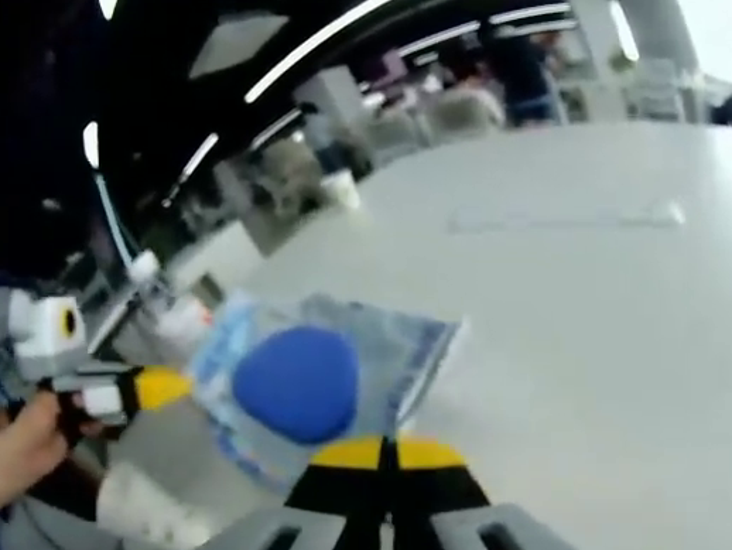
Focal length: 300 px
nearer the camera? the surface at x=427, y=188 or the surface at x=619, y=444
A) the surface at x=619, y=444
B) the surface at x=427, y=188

A)

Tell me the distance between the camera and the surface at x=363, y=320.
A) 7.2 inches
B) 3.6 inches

A)

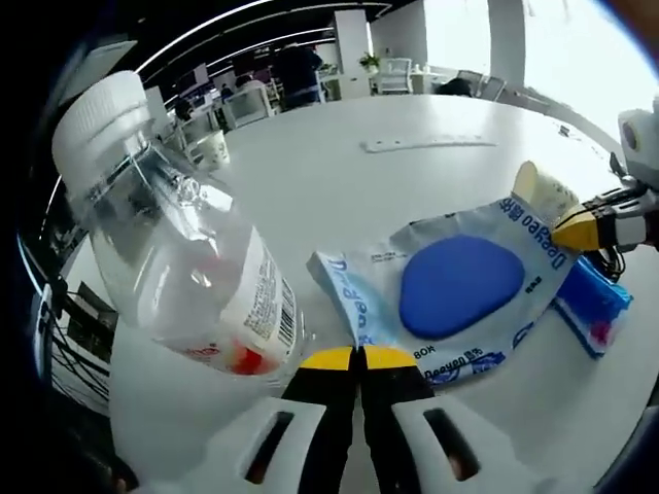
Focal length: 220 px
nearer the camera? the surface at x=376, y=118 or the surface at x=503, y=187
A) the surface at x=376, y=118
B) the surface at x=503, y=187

B)

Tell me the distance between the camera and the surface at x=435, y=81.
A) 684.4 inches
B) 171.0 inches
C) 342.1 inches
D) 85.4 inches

D)

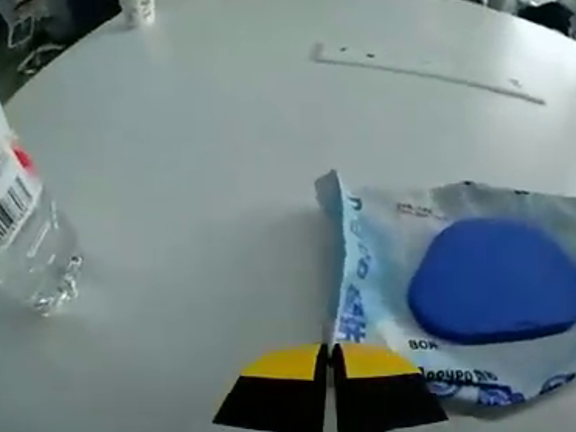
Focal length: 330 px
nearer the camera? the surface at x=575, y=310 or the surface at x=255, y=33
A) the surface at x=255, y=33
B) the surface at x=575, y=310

B)

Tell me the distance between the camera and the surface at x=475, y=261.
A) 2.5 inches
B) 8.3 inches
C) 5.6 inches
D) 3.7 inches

C)

